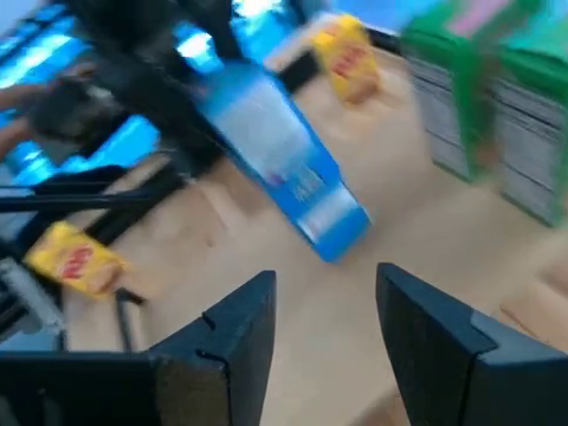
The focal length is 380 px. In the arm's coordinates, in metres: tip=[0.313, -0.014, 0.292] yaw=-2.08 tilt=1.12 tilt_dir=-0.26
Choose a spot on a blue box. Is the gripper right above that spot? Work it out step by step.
Blue box: pixel (243, 99)
Going straight down, the gripper lands at: (432, 406)
Offset right in the picture ≈ -0.039 m
Offset up in the picture ≈ 0.118 m
Picture right, in the arm's axes = (cos(yaw), sin(yaw)) = (cos(-2.08), sin(-2.08)) = (-0.487, -0.873)
Picture up, in the arm's axes = (-sin(yaw), cos(yaw)) = (0.873, -0.487)
Move = offset right × picture right + offset up × picture up = -0.039 × (-0.487, -0.873) + 0.118 × (0.873, -0.487) = (0.122, -0.023) m
New position = tip + move = (0.313, -0.014) + (0.122, -0.023) = (0.435, -0.037) m
Distance to move = √(0.122² + (-0.023)²) = 0.124 m
Lined up (within 0.02 m)? 0.124 ≥ 0.02, so no
